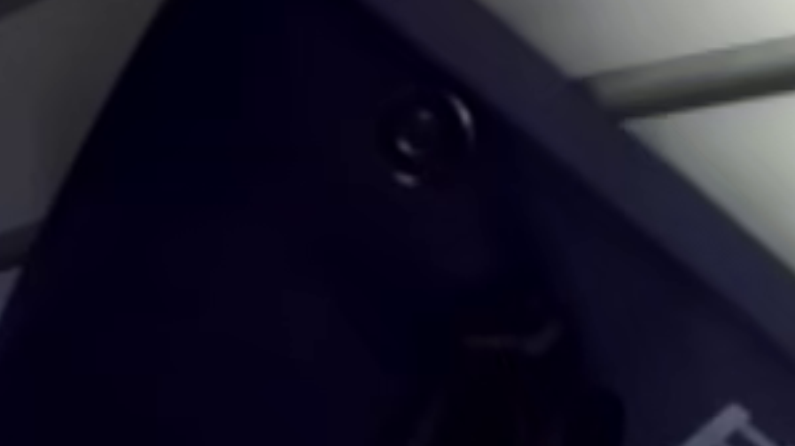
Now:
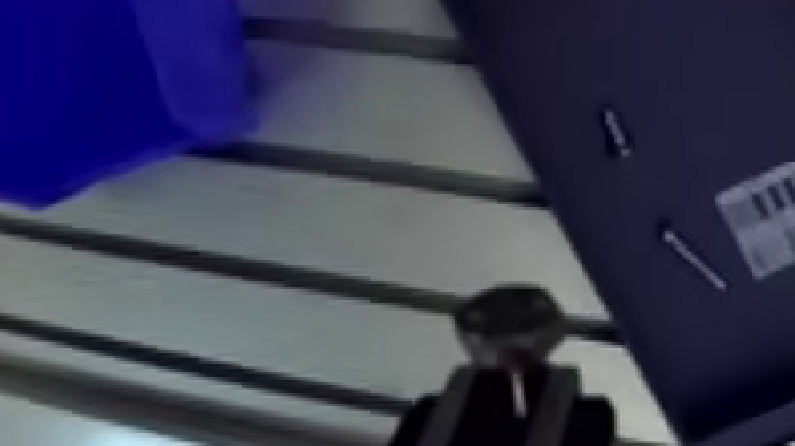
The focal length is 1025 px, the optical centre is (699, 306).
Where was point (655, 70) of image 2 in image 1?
[362, 395]
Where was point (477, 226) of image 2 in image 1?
out of view
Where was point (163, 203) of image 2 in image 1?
out of view
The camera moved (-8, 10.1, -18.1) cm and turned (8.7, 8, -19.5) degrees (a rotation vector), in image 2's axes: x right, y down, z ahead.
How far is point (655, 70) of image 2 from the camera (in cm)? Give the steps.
In image 1: (362, 395)
Lens distortion: too large to triangulate
Depth ≈ 35.5 cm
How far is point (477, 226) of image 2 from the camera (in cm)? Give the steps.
In image 1: out of view, so can't triangulate
Depth ≈ 38.4 cm
